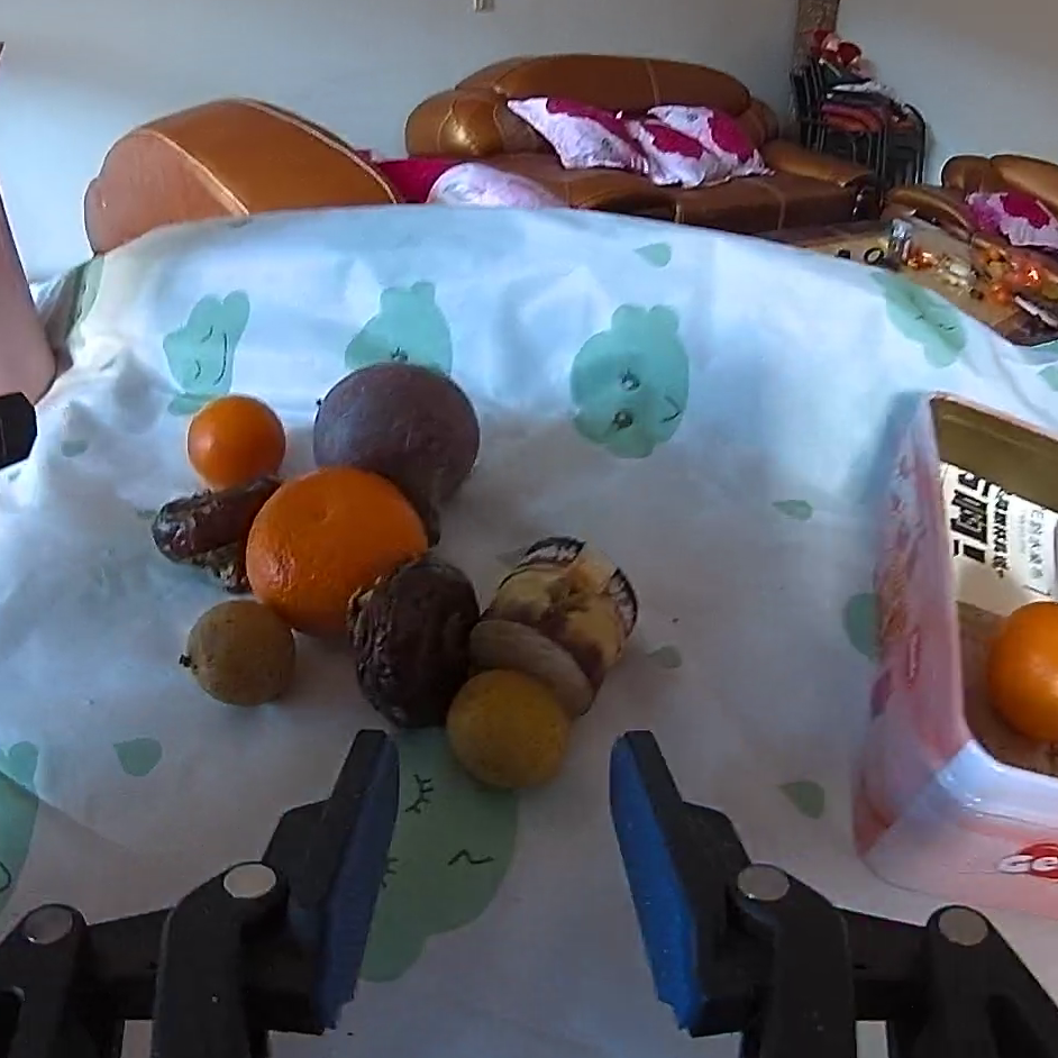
[request] If the pink box at pixel column 1054, row 839 were knocked straight sideways toward the closer of the photo's left and right edges, which edge would it head for, left or right?
[reply] Right
[request] In a horizontally flipped copy of this photo, which side of the orange at pixel column 1050, row 671 would the yellow fruit at pixel column 509, row 729 be on: right or left?
[reply] Right
[request] Which way in the image should the yellow fruit at pixel column 509, row 729 be dragged so it ends up nearer the orange at pixel column 1050, row 671, right or left?
[reply] Right
